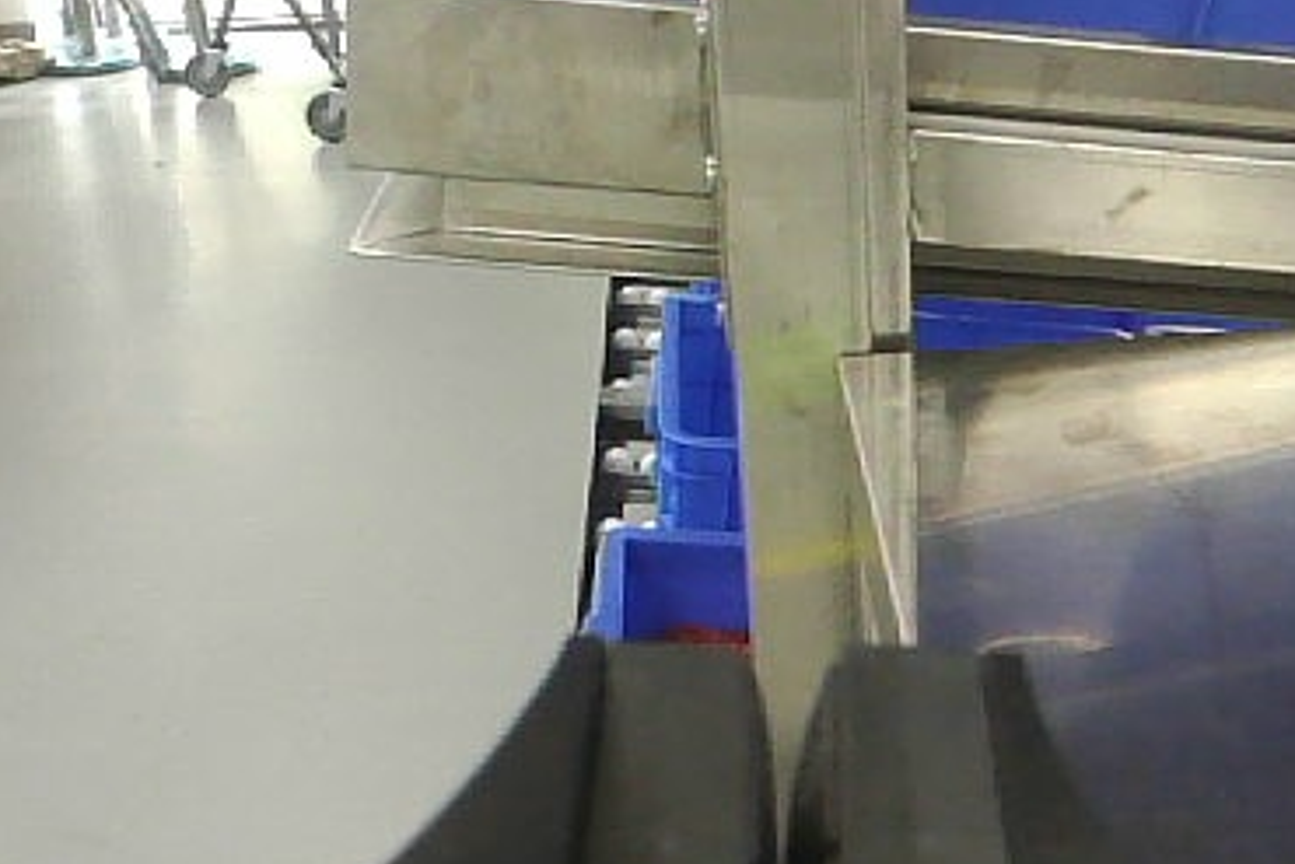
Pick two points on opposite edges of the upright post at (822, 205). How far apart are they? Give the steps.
Real span ≈ 6.2 cm
Endpoints: (720, 208), (909, 204)
Span in pixels = sqrt((909 - 720)^2 + (208 - 204)^2) = 189 px
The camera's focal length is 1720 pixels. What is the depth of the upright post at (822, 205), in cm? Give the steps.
Distance from the camera = focal length * real span / span in pixels = 1720 * 6.2 / 189 = 56.4 cm
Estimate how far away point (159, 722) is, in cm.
162.9
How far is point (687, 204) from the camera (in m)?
0.614
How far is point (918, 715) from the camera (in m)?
0.103
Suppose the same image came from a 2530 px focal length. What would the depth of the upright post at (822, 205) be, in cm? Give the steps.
Distance from the camera = focal length * real span / span in pixels = 2530 * 6.2 / 189 = 83.0 cm
